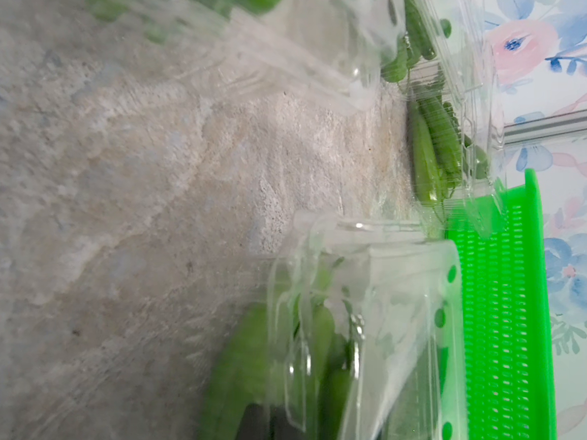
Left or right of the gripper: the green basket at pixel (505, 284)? right
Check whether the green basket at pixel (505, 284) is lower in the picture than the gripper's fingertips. no
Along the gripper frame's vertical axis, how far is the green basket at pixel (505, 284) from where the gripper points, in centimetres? down by 13.3
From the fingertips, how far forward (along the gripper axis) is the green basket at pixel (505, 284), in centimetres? 23.8
